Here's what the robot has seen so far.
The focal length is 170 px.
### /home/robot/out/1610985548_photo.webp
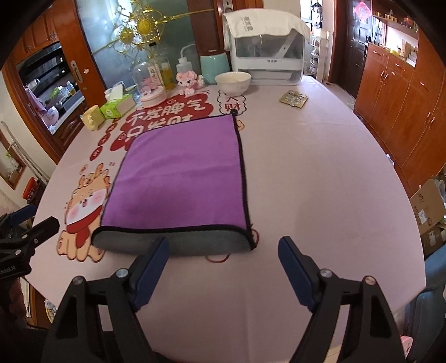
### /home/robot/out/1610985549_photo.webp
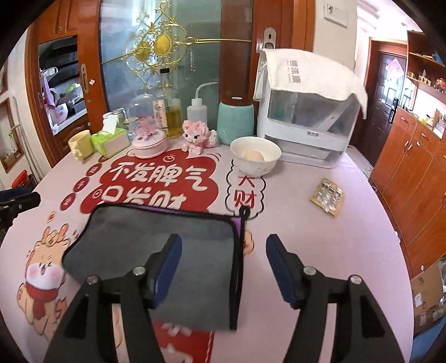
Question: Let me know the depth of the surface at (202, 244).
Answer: 10.0 inches.

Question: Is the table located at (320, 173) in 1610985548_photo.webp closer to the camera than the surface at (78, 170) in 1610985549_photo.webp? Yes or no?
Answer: Yes.

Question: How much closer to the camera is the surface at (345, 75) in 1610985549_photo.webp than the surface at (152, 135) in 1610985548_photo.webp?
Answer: 6.4 inches.

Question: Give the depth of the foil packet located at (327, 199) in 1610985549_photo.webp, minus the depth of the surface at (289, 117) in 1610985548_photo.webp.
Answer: -2.4 inches.

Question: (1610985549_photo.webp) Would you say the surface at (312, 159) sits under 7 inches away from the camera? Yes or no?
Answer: No.

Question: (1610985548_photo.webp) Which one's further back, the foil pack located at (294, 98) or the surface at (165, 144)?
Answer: The foil pack located at (294, 98).

